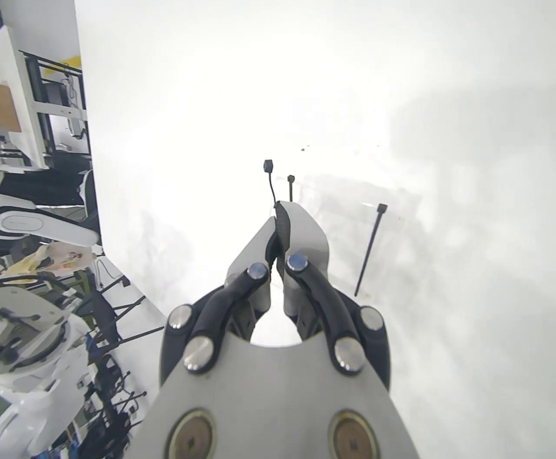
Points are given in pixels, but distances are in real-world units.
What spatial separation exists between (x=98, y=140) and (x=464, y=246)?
0.60 m

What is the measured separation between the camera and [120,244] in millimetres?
466

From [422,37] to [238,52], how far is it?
16.1cm

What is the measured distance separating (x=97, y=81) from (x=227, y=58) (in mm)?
338

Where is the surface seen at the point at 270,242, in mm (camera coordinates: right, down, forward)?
(-12, 15, 106)

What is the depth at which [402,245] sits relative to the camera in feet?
0.49

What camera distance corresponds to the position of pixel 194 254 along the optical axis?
314 millimetres

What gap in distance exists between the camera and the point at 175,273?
1.186 feet

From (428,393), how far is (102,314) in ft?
10.06

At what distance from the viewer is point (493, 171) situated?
0.382 ft

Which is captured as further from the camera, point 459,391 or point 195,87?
point 195,87

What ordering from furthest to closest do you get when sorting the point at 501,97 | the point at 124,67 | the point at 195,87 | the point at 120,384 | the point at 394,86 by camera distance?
1. the point at 120,384
2. the point at 124,67
3. the point at 195,87
4. the point at 394,86
5. the point at 501,97

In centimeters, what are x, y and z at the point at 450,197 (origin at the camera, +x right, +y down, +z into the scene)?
(10.6, -1.1, 12.9)

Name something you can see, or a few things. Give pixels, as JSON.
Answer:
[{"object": "spare zip tie", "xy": [290, 180]}]

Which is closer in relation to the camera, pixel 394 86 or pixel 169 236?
pixel 394 86

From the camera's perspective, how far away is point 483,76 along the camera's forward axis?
0.362 ft

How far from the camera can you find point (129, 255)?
456 mm

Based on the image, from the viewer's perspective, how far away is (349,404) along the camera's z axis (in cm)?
4.9
